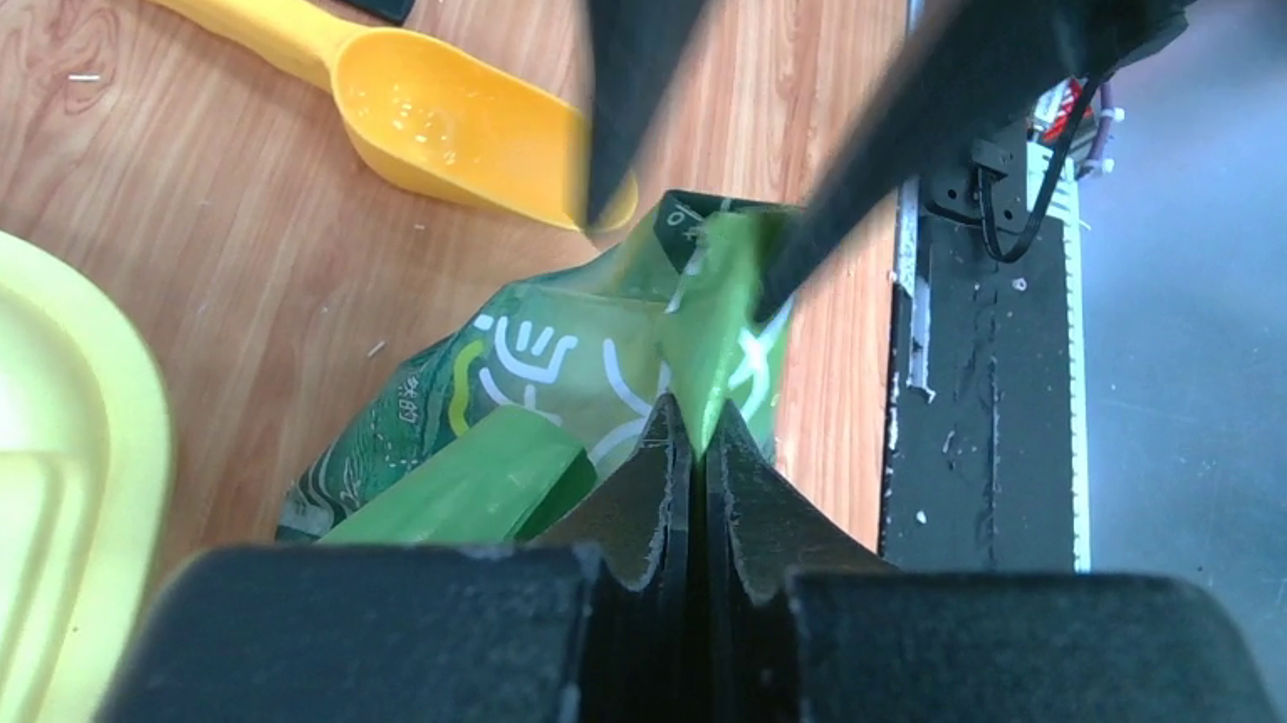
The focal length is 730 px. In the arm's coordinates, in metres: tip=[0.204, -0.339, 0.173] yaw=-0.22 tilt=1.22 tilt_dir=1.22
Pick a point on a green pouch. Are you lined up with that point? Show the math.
Green pouch: pixel (596, 336)
Going straight down, the gripper lands at: (699, 412)
Offset right in the image ≈ -0.020 m
Offset up in the image ≈ 0.017 m
Image right, in the arm's axes = (cos(yaw), sin(yaw)) = (cos(-0.22), sin(-0.22)) = (0.976, -0.218)
Image up, in the arm's axes = (-sin(yaw), cos(yaw)) = (0.218, 0.976)
Move = offset right × image right + offset up × image up = -0.020 × (0.976, -0.218) + 0.017 × (0.218, 0.976) = (-0.016, 0.021) m
Target = tip + move = (0.204, -0.339) + (-0.016, 0.021) = (0.188, -0.318) m
Distance to move = √((-0.016)² + 0.021²) = 0.026 m
Lined up (within 0.02 m)? 0.026 ≥ 0.02, so no
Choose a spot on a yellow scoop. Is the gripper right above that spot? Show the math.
Yellow scoop: pixel (458, 131)
Going straight down, the gripper lands at: (699, 412)
Offset right in the image ≈ -0.058 m
Offset up in the image ≈ 0.138 m
Image right, in the arm's axes = (cos(yaw), sin(yaw)) = (cos(-0.22), sin(-0.22)) = (0.976, -0.218)
Image up, in the arm's axes = (-sin(yaw), cos(yaw)) = (0.218, 0.976)
Move = offset right × image right + offset up × image up = -0.058 × (0.976, -0.218) + 0.138 × (0.218, 0.976) = (-0.027, 0.147) m
Target = tip + move = (0.204, -0.339) + (-0.027, 0.147) = (0.177, -0.192) m
Distance to move = √((-0.027)² + 0.147²) = 0.149 m
Lined up (within 0.02 m)? 0.149 ≥ 0.02, so no
